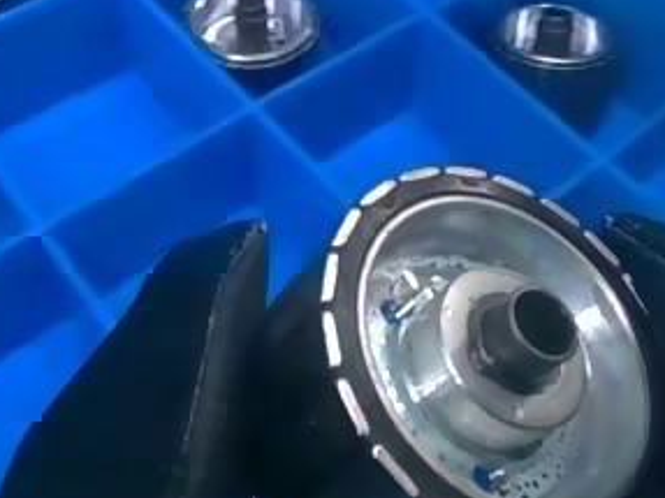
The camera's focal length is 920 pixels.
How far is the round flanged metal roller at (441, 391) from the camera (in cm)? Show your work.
Actual size ≈ 3.6 cm
Edges: (262, 391), (649, 391)
Size in pixels = 649 - 262 = 387 px
Depth = focal length · actual size / size in pixels = 920 · 3.6 / 387 = 8.6 cm
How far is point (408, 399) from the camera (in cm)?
7.8
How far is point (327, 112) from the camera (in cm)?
21.5
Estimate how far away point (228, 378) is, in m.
0.079
